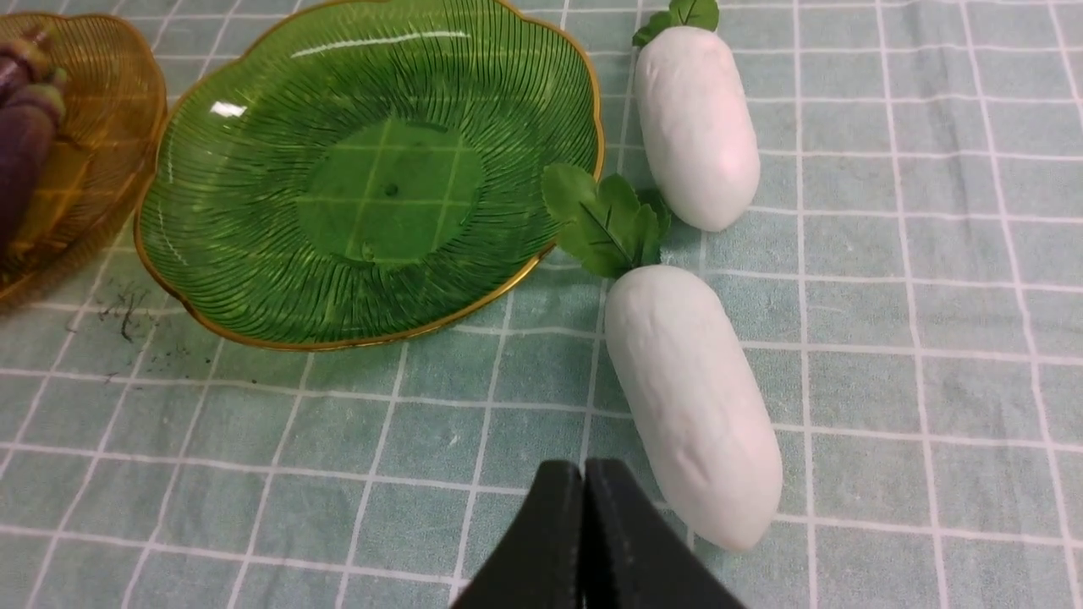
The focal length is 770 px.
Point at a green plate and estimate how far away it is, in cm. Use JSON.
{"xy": [343, 222], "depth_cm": 42.5}
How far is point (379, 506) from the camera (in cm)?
34.1
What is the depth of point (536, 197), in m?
0.416
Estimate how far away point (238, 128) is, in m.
0.449
